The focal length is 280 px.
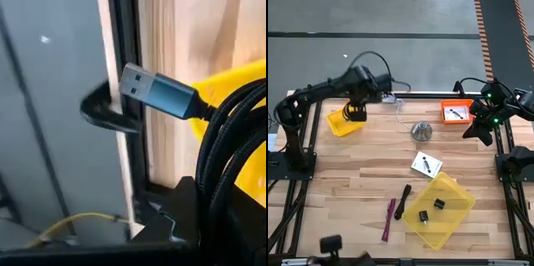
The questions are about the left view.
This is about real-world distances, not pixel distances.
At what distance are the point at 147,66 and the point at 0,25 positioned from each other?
164.4cm

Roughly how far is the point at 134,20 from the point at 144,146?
153mm

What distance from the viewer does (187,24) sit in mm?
259

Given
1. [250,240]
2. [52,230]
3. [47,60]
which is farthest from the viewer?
[52,230]

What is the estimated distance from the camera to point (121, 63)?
0.30 meters

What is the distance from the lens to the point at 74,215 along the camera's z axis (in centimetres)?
254.2

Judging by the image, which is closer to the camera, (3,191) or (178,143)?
(178,143)

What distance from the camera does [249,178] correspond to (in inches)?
11.17

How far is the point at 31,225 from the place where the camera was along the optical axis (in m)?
3.13

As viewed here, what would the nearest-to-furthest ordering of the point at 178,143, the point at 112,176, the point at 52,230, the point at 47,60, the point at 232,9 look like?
the point at 232,9
the point at 178,143
the point at 47,60
the point at 112,176
the point at 52,230

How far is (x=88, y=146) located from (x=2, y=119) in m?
0.75

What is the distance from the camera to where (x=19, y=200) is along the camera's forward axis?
290.8cm

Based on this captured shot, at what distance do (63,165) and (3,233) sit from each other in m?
1.90

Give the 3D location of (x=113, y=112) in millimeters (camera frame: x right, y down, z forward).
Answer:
(-21, -24, 345)

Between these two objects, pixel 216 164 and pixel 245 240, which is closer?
pixel 245 240

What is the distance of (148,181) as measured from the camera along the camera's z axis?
400mm

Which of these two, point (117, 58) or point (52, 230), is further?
point (52, 230)

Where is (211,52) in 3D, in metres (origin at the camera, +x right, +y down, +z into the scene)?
(0.074, -0.076, 0.260)

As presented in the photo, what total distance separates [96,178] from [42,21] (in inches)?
41.05

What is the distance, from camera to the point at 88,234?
262.4cm

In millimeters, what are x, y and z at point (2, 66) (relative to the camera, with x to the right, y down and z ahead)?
(-770, -397, 1892)

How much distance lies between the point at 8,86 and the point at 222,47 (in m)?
1.94

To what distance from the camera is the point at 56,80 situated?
1717mm
